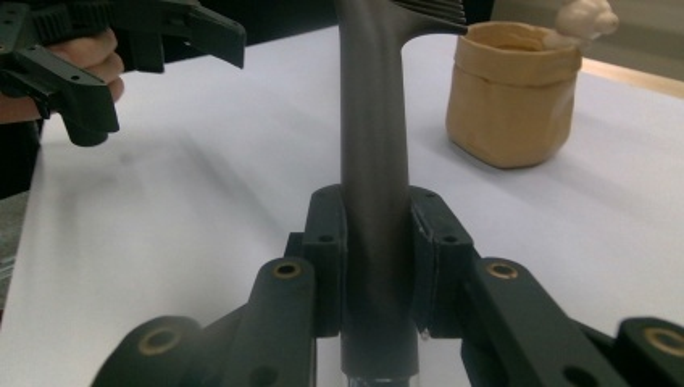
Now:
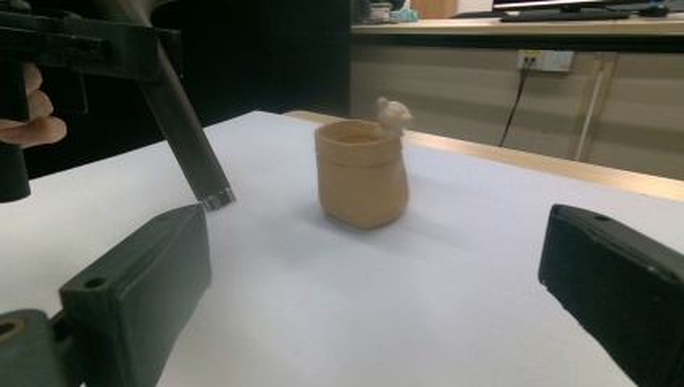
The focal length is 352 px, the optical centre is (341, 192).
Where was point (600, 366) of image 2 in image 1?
out of view
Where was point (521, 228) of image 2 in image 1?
out of view
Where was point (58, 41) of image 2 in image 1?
moved
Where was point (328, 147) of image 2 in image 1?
[474, 54]
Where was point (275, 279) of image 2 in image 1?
hidden
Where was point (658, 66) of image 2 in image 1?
out of view
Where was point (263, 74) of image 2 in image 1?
out of view
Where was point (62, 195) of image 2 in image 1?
[189, 83]
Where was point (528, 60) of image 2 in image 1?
out of view
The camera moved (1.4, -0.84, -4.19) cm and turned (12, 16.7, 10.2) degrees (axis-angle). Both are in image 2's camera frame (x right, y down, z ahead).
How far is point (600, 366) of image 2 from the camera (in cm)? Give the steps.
Same point in image 1: out of view, so can't triangulate
Depth ≈ 18.3 cm
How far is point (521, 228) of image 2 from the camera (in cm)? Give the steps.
Same point in image 1: out of view, so can't triangulate
Depth ≈ 29.5 cm
